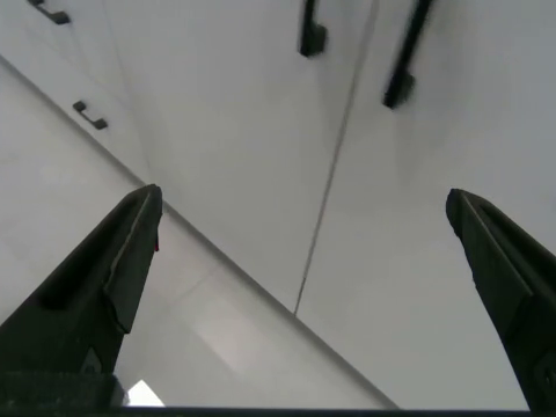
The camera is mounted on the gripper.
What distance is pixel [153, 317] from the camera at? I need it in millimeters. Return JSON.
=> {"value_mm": 787}
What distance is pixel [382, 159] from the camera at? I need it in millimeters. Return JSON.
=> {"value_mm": 340}
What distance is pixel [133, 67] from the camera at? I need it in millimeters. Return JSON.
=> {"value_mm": 576}
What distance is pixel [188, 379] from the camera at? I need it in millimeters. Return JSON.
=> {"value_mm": 719}
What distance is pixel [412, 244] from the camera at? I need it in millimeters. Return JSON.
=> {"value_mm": 378}
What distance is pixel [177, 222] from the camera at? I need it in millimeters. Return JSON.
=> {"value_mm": 929}
